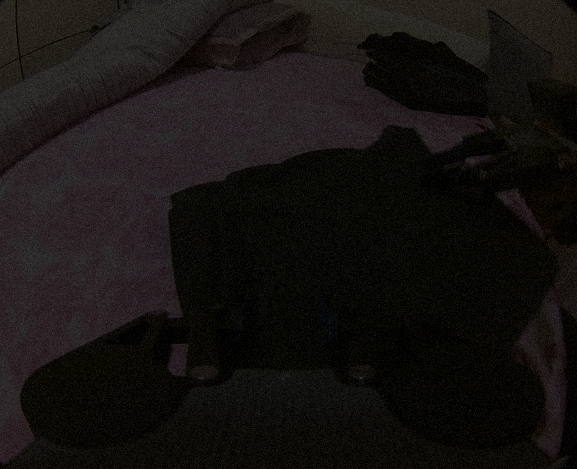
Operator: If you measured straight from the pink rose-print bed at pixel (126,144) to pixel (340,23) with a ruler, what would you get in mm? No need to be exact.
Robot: 886 mm
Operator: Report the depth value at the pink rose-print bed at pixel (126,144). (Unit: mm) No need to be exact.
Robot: 332 mm
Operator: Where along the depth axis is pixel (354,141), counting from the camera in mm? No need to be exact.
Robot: 357 mm
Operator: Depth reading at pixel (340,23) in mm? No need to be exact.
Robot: 762 mm
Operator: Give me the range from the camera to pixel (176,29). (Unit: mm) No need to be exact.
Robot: 498 mm
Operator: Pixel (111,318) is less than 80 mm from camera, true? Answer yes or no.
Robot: no
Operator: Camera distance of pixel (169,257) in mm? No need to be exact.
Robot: 203 mm
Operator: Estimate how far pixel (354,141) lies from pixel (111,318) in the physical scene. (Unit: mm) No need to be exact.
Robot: 352 mm
